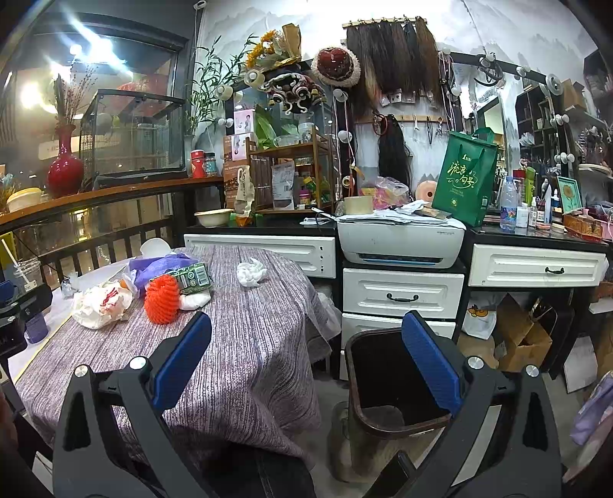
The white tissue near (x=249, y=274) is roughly 0.056 meters across.
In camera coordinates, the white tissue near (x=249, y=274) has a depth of 0.449 meters.
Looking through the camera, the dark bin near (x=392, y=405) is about 0.587 meters away.
